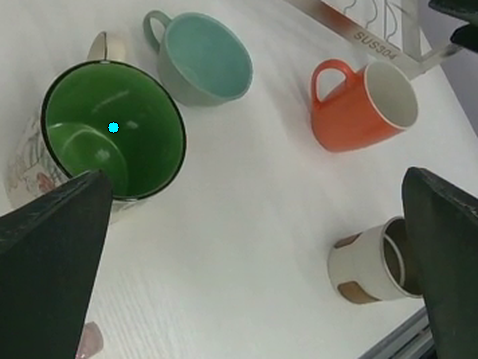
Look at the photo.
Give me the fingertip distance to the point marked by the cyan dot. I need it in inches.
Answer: 12.1
